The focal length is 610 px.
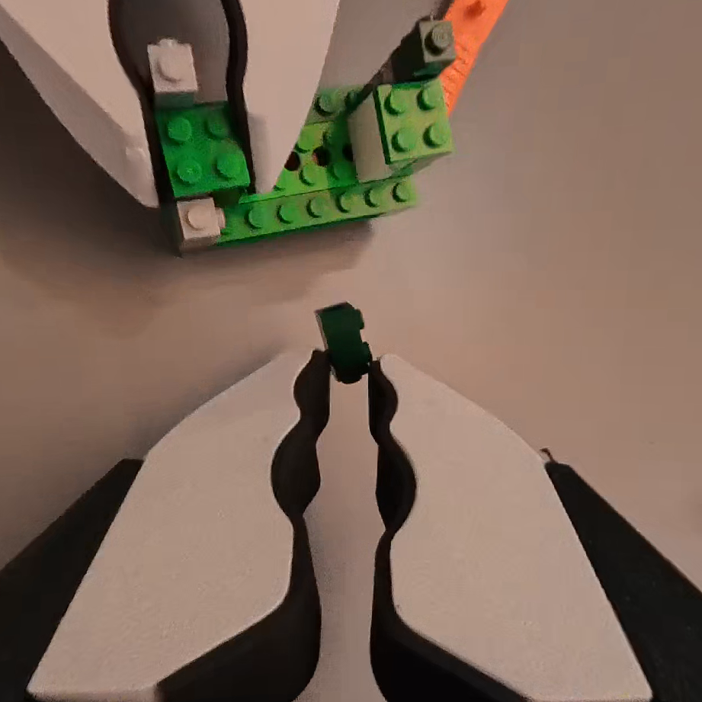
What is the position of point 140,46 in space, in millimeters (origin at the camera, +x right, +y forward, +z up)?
(-57, 174, 81)

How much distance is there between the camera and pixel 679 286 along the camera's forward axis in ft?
0.77

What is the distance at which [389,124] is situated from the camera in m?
0.14

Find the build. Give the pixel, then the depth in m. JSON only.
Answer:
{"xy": [313, 180], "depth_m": 0.156}

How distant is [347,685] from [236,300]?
107mm

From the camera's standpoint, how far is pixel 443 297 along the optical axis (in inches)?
7.64

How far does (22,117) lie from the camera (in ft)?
0.52

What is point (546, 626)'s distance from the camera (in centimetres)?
6.8

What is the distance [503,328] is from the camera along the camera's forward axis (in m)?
0.20

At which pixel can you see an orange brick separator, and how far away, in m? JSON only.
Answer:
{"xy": [476, 23], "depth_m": 0.212}

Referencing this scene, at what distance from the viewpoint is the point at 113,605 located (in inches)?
2.72

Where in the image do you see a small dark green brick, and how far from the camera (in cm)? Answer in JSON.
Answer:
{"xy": [344, 339], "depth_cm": 13.8}

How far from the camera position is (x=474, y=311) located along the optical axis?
7.77 inches

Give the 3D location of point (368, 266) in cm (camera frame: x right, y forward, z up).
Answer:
(0.5, 18.7, 2.4)
